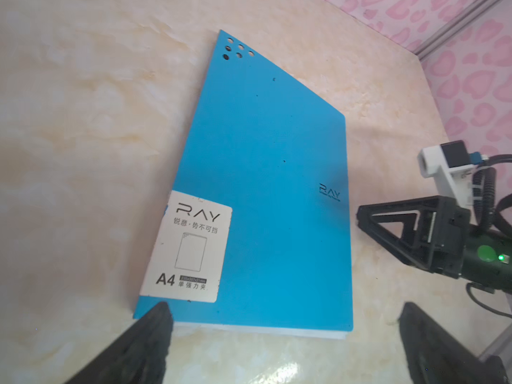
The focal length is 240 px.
The direct distance between the files located at (264, 330) and the white label located at (189, 254) works out to ten centimetres.
The span of the white label from edge to edge is six centimetres.
As far as I can tell, the files are twenty-three centimetres from the camera.
